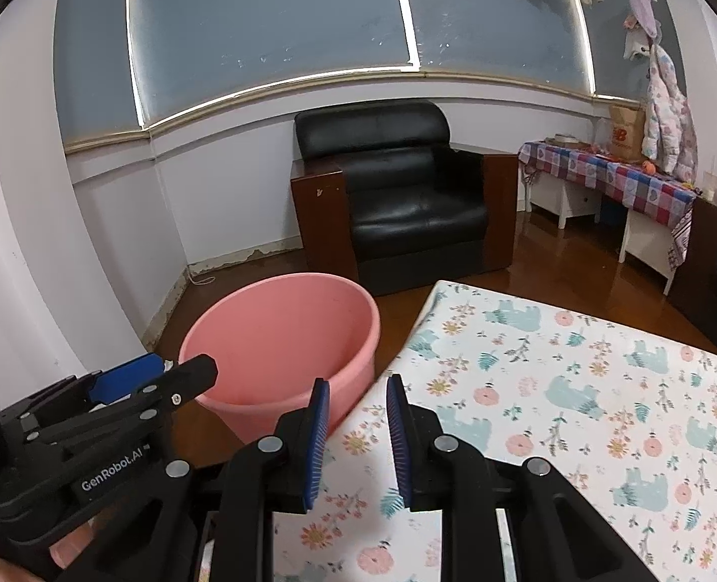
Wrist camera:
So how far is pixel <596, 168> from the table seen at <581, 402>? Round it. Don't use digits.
one hundred sixty-nine centimetres

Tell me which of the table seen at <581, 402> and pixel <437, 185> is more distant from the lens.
pixel <437, 185>

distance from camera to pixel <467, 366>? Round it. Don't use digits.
twenty-eight centimetres

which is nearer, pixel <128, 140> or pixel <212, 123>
pixel <128, 140>

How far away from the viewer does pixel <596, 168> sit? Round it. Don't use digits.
one hundred twenty-two centimetres

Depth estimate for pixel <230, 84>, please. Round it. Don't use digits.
one hundred thirty-one centimetres

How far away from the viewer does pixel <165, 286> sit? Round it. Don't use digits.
one hundred forty-six centimetres

